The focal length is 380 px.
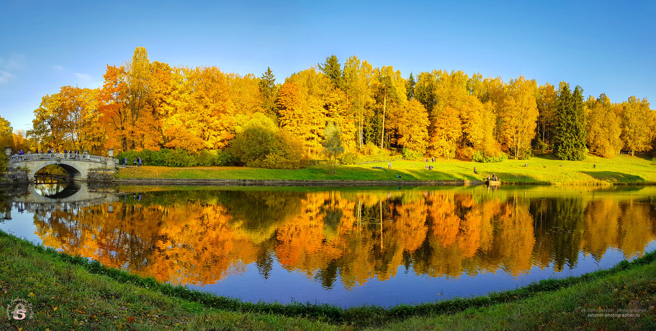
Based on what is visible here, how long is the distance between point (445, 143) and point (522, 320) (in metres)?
65.6

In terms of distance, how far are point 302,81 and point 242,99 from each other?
42.9ft

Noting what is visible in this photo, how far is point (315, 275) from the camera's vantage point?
1348cm

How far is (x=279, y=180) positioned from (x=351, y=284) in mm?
35800

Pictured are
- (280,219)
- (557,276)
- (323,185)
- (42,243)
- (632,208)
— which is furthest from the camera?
(323,185)

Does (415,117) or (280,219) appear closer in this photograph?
(280,219)

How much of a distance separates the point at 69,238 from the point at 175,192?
63.5 feet

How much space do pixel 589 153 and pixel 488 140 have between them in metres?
26.4

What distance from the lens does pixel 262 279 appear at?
1302 cm

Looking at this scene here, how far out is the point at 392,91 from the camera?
71.1 meters

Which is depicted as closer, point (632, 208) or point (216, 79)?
point (632, 208)

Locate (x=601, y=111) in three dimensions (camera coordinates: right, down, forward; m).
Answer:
(57.84, -11.35, 79.62)

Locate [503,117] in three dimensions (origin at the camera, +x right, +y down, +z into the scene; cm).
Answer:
(3498, -947, 7481)

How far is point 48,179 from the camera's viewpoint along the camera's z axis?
54.0 m

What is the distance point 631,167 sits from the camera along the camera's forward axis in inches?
2689

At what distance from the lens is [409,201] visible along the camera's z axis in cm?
3412

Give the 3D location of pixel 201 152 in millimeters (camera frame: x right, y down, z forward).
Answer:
(-17734, -1770, 52906)

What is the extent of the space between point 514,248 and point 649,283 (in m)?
10.5

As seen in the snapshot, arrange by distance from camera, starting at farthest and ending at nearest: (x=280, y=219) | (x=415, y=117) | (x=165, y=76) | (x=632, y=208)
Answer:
(x=415, y=117) > (x=165, y=76) > (x=632, y=208) > (x=280, y=219)

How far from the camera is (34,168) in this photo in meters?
44.2

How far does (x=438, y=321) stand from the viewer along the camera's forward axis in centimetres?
865

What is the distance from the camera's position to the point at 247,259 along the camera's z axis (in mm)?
15281
